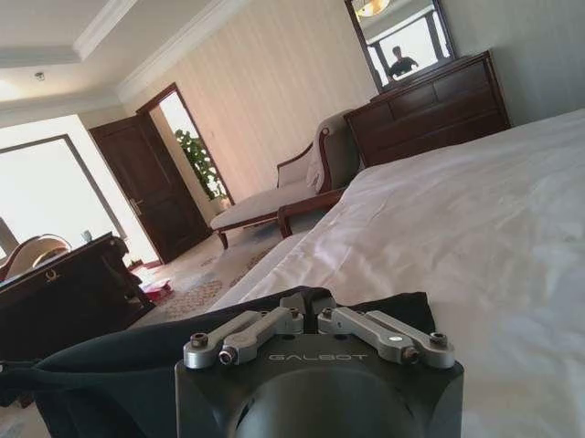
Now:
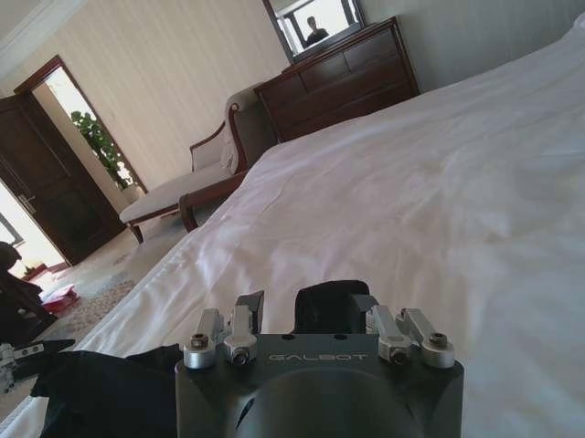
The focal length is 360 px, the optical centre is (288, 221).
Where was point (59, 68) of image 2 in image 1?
[174, 93]
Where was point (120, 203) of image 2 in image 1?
[208, 212]
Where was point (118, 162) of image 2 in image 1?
[208, 176]
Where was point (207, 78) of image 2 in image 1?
[300, 103]
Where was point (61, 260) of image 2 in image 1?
[156, 258]
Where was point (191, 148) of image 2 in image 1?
[278, 166]
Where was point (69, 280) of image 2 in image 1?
[163, 276]
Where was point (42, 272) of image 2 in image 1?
[139, 267]
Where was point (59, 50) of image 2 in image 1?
[176, 78]
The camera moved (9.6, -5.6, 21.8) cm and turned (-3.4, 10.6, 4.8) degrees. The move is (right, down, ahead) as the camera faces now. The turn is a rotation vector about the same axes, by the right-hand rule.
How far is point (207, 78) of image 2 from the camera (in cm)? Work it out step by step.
Match in image 1: (300, 103)
Lens distortion: small
Without the rotation = (300, 103) rotated by (3.4, -10.6, -4.8) degrees = (221, 79)
Shift in x = 221 - 207 = 14 px
Pixels from centre = 221 - 288 = -67 px
Depth = (focal length * move right - pixels from centre * move ahead) / shift = (360 * 9.6 - (-67) * 21.8) / 14 = (3456 - (-1460.6)) / 14 = 4916.6 / 14 = 351.2 cm
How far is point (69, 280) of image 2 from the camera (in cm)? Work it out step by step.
Match in image 1: (163, 276)
Lens distortion: small
Without the rotation = (163, 276) rotated by (3.4, -10.6, -4.8) degrees = (89, 272)
Shift in x = 89 - 69 = 20 px
Pixels from centre = 89 - 288 = -199 px
Depth = (focal length * move right - pixels from centre * move ahead) / shift = (360 * 9.6 - (-199) * 21.8) / 20 = (3456 - (-4338.2)) / 20 = 7794.2 / 20 = 389.7 cm
